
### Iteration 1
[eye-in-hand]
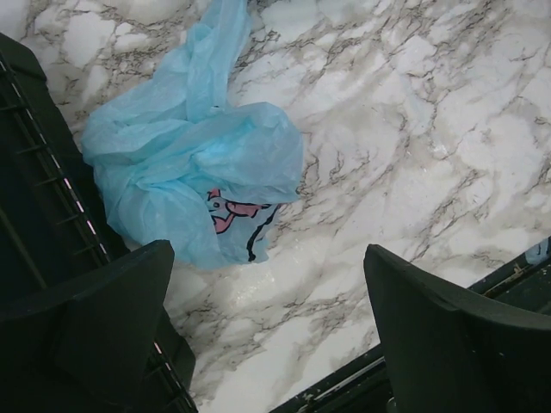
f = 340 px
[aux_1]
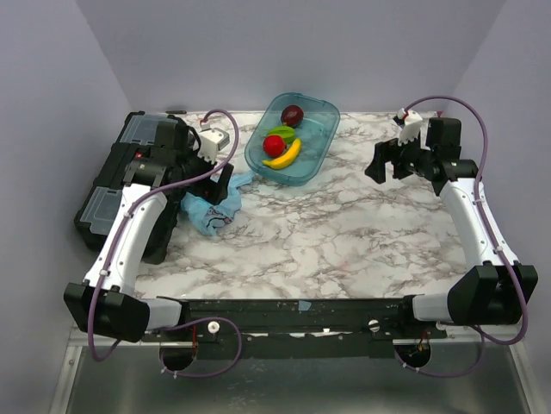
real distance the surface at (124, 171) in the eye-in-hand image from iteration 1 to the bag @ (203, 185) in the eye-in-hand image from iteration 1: 0.073 m
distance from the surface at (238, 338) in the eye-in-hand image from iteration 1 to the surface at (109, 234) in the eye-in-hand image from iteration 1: 0.183 m

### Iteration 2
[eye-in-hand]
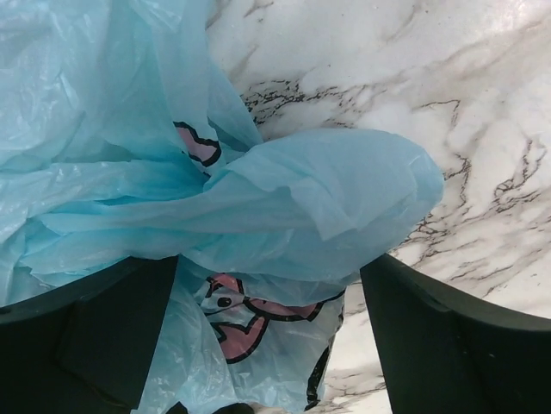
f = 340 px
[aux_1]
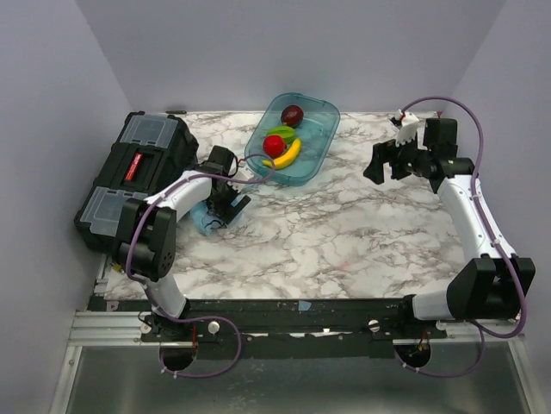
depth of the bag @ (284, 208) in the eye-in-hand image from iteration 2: 0.098 m
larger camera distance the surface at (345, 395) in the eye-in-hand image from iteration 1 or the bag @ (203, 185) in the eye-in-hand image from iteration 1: the surface at (345, 395) in the eye-in-hand image from iteration 1
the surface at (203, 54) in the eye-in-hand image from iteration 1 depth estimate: 0.288 m
